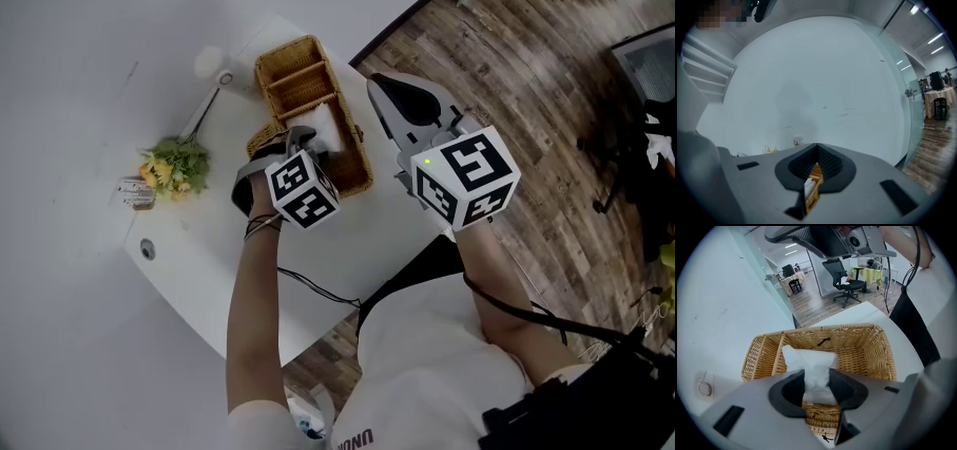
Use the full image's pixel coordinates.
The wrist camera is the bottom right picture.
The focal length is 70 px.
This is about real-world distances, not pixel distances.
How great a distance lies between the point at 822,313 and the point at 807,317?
0.330 meters

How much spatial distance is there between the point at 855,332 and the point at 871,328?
2.6cm

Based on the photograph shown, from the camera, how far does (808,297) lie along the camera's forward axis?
1.802m

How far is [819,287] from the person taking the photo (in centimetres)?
140.3

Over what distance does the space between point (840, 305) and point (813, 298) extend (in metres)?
0.838

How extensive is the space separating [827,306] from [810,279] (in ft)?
9.189

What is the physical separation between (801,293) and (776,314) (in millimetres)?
1971

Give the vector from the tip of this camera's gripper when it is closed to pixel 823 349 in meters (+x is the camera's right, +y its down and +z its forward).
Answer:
(0.009, -0.024, 0.050)

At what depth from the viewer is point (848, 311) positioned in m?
0.214

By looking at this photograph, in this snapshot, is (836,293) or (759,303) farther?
(836,293)

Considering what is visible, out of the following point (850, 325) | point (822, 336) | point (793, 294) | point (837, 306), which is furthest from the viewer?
point (793, 294)

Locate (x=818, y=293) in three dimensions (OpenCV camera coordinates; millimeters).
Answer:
(34, -1299, 1749)

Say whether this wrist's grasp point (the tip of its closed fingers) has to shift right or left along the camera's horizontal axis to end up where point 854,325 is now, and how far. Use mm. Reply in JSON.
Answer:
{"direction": "right", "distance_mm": 50}

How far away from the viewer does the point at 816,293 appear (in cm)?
176.9

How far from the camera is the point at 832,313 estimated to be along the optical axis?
3.988ft

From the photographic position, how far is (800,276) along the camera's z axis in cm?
170.6

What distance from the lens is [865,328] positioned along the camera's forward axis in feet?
0.288

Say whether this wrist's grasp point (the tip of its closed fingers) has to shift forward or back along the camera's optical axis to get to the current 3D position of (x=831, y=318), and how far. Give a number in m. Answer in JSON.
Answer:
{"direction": "forward", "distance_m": 0.110}

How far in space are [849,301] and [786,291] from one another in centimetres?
216.7

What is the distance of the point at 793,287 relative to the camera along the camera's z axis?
7.309ft

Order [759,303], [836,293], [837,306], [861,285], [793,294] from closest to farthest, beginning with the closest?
[759,303], [861,285], [837,306], [836,293], [793,294]

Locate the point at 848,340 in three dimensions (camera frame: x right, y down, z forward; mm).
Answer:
(62, 6, 122)

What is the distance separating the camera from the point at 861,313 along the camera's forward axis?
196 mm

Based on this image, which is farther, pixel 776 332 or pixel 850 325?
pixel 776 332

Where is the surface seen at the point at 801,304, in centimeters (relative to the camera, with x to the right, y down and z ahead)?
(-42.5, -88.5, 167.4)

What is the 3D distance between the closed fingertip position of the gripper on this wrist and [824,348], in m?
0.057
